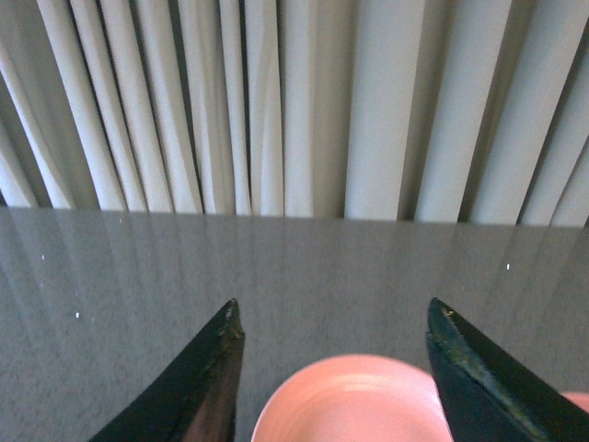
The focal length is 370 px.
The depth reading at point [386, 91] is 54.1 cm.
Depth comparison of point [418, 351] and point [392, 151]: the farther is point [392, 151].
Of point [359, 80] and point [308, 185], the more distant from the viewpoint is point [308, 185].
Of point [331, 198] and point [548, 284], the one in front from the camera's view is point [548, 284].
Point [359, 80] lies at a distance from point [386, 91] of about 4.4 cm.
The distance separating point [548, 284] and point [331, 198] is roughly 35.8 cm.
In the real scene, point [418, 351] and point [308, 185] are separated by 33.4 cm, point to point.
